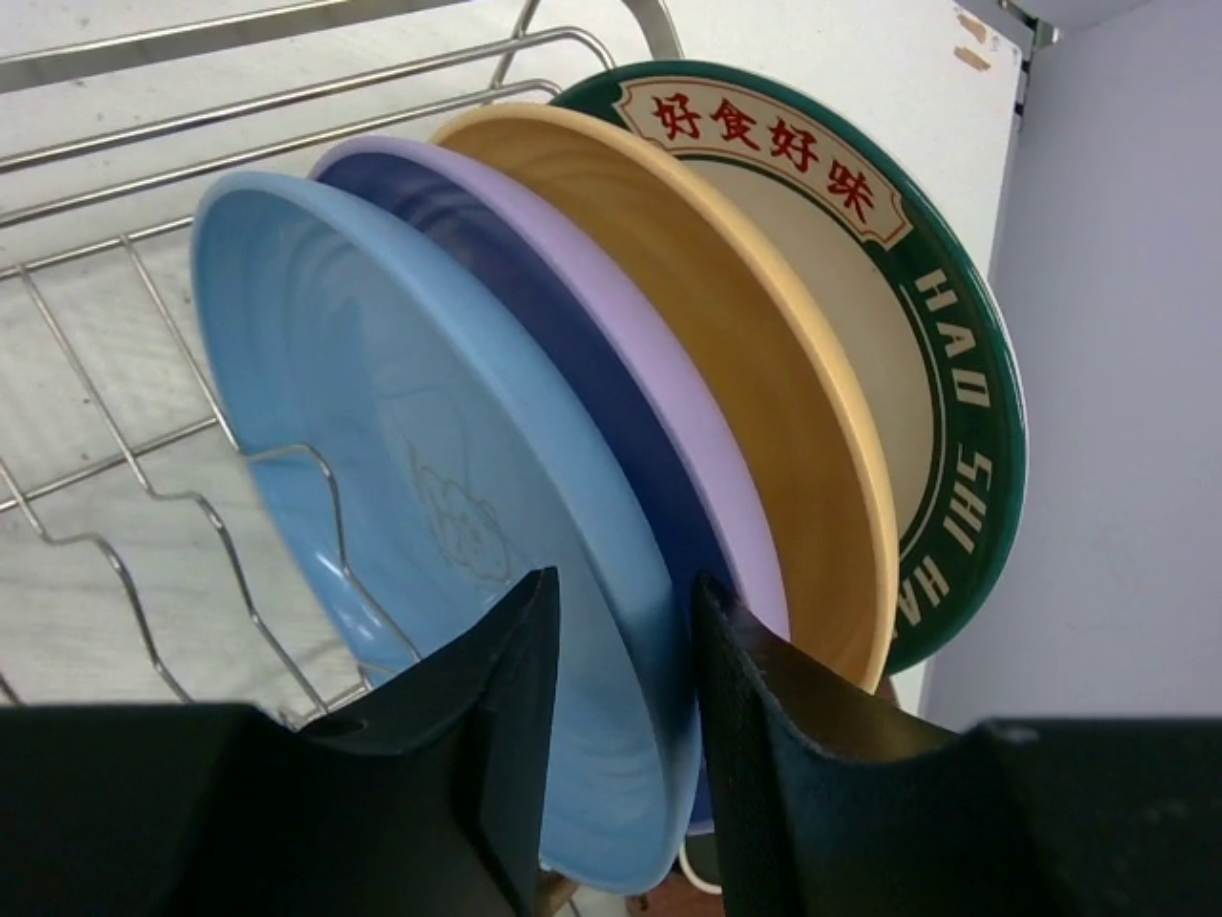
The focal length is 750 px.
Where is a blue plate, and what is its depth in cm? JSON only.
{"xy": [354, 342], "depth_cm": 19.5}
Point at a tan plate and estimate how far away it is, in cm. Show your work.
Position in the image: (728, 295)
Endpoints: (542, 105), (895, 597)
Apparent span = sqrt((895 - 542)^2 + (597 - 105)^2) = 606 px
Real span: about 12.7 cm
Depth = focal length * real span / apparent span = 750 * 12.7 / 606 = 15.7 cm
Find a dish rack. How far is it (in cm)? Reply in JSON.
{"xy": [149, 583], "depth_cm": 26.1}
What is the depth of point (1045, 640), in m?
0.447
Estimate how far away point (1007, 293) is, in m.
0.500
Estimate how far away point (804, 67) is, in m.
0.383
